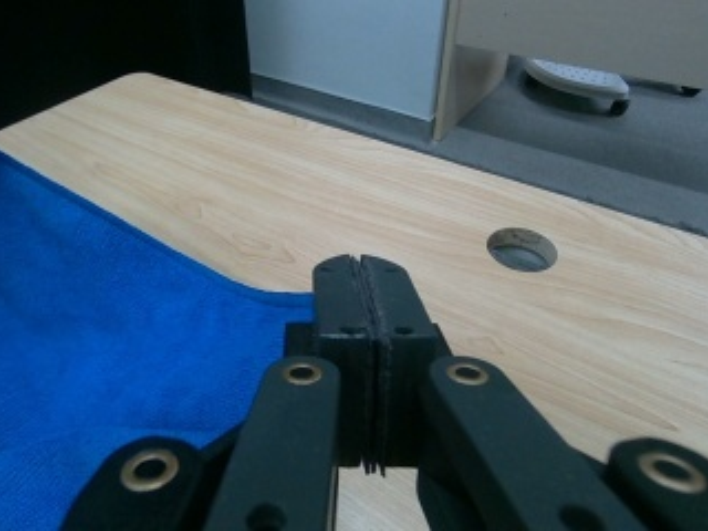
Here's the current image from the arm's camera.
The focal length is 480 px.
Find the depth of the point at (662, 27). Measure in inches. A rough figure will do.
46in
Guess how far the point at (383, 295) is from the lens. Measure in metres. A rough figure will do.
0.09m
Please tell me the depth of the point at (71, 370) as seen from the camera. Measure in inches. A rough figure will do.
10in
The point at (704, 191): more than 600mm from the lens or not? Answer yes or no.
yes
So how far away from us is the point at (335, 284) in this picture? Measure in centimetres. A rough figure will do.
10cm
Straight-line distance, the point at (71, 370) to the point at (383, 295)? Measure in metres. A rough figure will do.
0.24m
